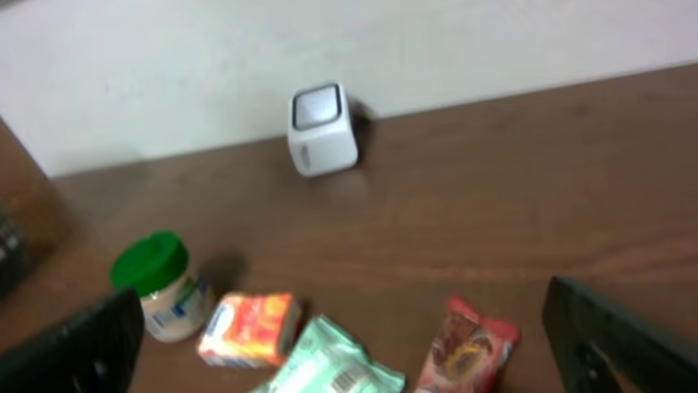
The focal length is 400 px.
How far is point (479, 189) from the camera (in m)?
0.416
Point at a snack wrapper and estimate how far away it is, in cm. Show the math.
Position in the image: (247, 338)
Endpoints: (206, 330), (295, 330)
Size in the image = 295 - 206 = 89 px
Actual size ≈ 7.4 cm
Depth = focal length · actual size / size in the image = 400 · 7.4 / 89 = 33.3 cm
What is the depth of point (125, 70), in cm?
72.6
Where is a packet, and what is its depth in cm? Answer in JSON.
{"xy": [476, 339], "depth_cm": 26.2}
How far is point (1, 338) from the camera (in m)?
0.460
